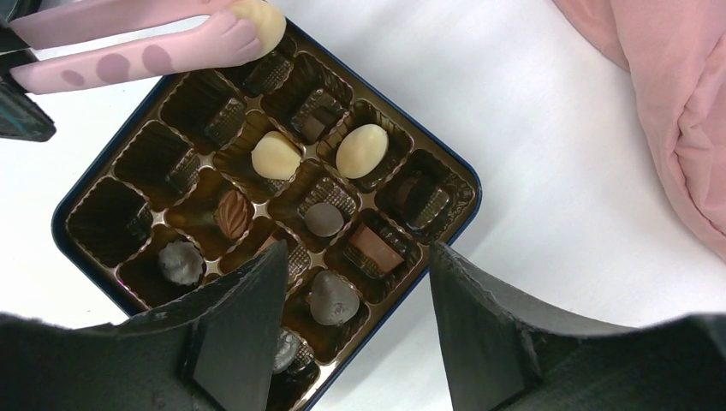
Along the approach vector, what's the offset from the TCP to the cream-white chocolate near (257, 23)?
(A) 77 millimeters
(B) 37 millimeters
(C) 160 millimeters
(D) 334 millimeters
(A) 77 millimeters
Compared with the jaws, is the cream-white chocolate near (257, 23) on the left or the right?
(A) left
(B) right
(A) left
